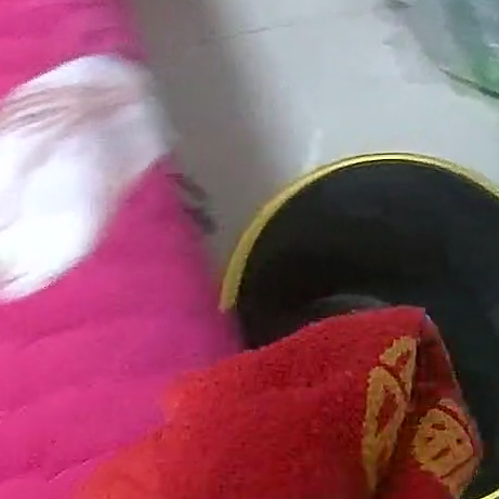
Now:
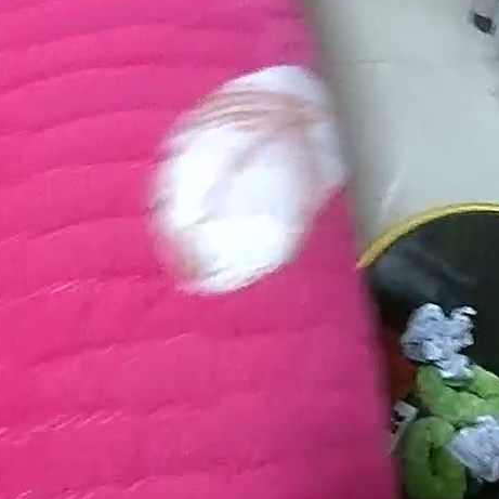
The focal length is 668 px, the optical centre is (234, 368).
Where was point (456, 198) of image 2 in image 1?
[362, 153]
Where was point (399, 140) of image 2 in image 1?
[297, 104]
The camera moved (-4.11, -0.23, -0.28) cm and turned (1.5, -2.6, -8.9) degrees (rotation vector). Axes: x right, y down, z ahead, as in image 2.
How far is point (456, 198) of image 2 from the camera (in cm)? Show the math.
In image 1: (362, 153)
Lens distortion: too large to triangulate
Estimated depth ≈ 69.5 cm
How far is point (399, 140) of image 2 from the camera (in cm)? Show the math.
In image 1: (297, 104)
Lens distortion: too large to triangulate
Estimated depth ≈ 70.7 cm
